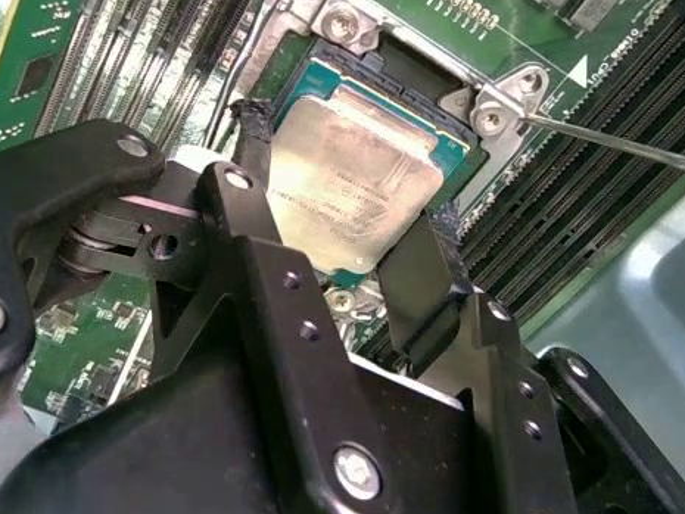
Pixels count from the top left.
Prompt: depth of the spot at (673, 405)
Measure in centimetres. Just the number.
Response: 15.7

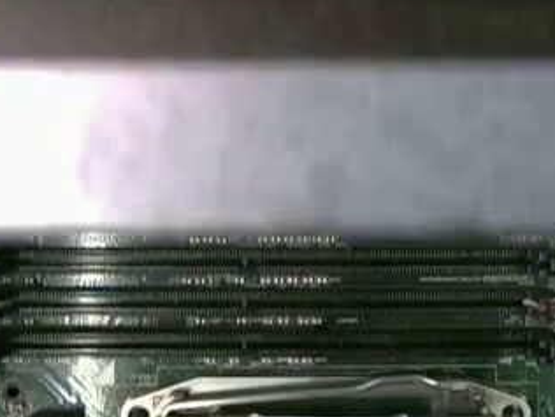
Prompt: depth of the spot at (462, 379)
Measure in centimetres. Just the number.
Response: 17.1

